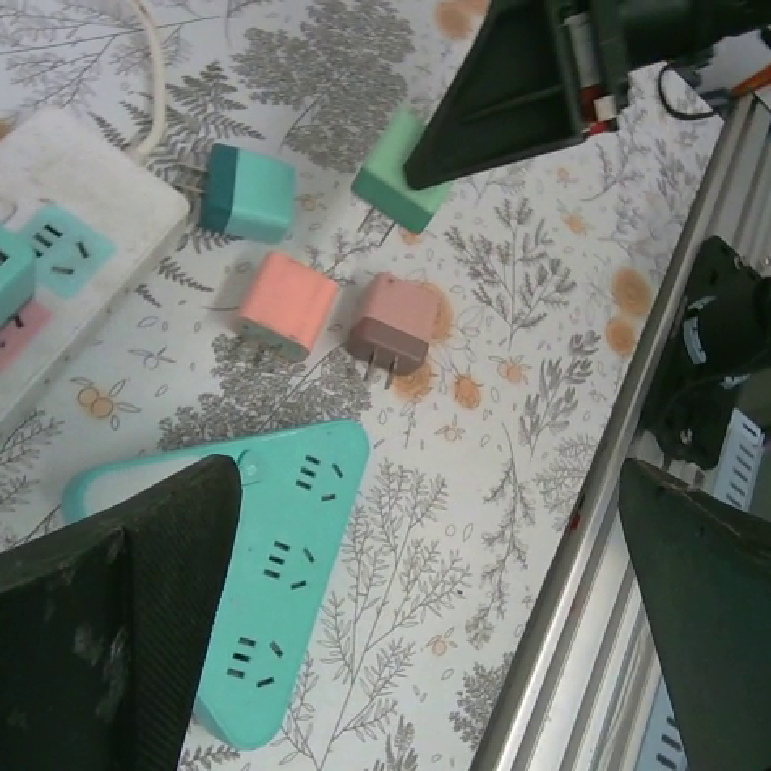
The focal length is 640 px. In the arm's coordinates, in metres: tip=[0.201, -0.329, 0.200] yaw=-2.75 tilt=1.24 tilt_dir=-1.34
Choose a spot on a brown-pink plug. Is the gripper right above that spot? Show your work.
Brown-pink plug: pixel (392, 319)
Going straight down, the gripper lands at: (280, 534)
Gap right in the image ~ 0.052 m
Gap up in the image ~ 0.119 m
Image right, in the arm's axes = (cos(yaw), sin(yaw)) = (cos(-2.75), sin(-2.75)) = (-0.924, -0.382)
Image up, in the arm's axes = (-sin(yaw), cos(yaw)) = (0.382, -0.924)
Move = gap right * image right + gap up * image up = 0.052 * (-0.924, -0.382) + 0.119 * (0.382, -0.924) = (-0.003, -0.130) m
New position = tip + move = (0.201, -0.329) + (-0.003, -0.130) = (0.198, -0.459) m
Distance to move = sqrt((-0.003)**2 + (-0.130)**2) = 0.130 m
Lined up (within 0.02 m)? 0.130 >= 0.02, so no
